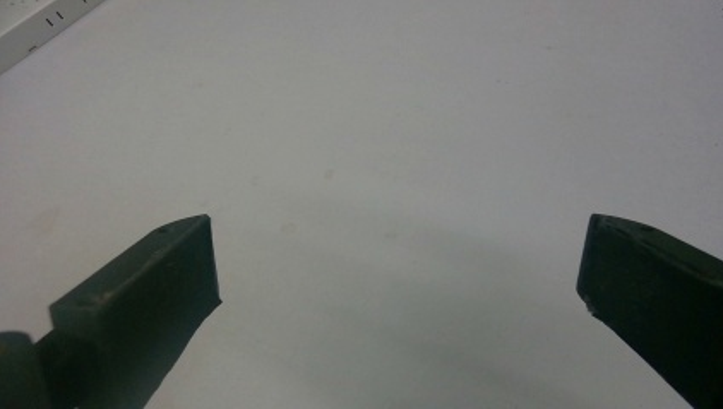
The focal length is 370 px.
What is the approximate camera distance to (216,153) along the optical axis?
0.25 meters

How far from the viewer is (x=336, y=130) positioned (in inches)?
9.69

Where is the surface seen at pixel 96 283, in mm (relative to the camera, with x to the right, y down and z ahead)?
(-44, 13, 61)

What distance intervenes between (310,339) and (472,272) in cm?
8.3

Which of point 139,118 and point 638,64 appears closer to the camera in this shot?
point 638,64

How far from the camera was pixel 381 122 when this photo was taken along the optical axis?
246 millimetres

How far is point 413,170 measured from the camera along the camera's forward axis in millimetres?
219

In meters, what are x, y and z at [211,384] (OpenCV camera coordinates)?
(-0.067, 0.081, 0.166)

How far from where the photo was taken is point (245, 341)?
0.17m

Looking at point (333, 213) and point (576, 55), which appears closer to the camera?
point (333, 213)

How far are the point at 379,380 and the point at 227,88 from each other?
240mm

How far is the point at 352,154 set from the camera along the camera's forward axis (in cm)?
23.3

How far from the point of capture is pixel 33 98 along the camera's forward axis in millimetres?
314

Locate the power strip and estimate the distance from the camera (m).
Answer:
[40,24], 0.356 m

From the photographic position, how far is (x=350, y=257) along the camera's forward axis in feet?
0.63

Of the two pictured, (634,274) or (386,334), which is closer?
(634,274)

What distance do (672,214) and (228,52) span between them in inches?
13.03

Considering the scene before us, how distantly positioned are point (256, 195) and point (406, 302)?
110mm
